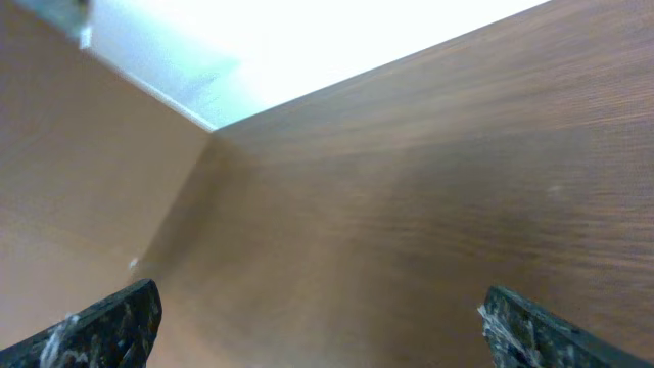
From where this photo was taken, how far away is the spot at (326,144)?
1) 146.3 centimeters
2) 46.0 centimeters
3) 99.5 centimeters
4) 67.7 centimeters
2)

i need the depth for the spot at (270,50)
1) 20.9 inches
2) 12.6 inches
1)

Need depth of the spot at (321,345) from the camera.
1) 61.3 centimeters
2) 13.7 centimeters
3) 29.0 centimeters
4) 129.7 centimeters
3)

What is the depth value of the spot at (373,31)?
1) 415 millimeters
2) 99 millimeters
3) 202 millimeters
1)

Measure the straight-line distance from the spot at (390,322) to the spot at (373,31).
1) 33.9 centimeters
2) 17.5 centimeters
1)

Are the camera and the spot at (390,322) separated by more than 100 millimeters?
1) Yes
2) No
1)

